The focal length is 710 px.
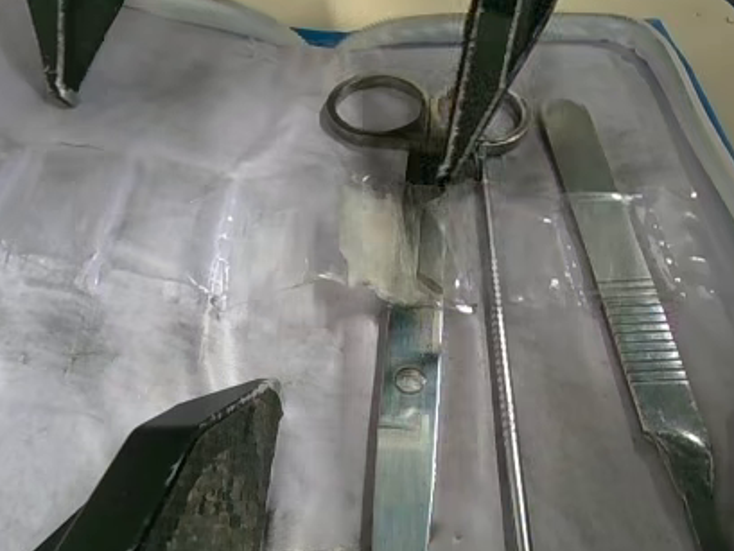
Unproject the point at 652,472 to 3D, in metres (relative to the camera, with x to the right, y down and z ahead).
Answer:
(0.040, 0.028, 0.094)

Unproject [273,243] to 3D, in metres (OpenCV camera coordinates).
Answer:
(-0.016, -0.005, 0.124)

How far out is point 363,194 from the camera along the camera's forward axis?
0.443ft

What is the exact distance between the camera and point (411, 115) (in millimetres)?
153

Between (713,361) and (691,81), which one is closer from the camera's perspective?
(713,361)

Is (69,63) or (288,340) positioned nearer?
(288,340)

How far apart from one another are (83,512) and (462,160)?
8.9 cm

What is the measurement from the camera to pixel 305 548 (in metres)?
0.09

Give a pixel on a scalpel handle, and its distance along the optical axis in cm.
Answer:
[639, 340], 11.0 cm

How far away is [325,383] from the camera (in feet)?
0.34

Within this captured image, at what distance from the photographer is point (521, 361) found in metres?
0.11

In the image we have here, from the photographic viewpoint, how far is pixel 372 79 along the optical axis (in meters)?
0.16

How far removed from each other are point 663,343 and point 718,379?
10mm

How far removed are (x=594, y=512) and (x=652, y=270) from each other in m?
0.05

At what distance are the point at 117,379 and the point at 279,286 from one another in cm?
2.8

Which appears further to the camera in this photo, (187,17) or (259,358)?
(187,17)

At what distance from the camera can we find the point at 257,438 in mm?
87

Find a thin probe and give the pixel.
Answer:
(503,438)

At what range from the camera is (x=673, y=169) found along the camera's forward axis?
0.14 m
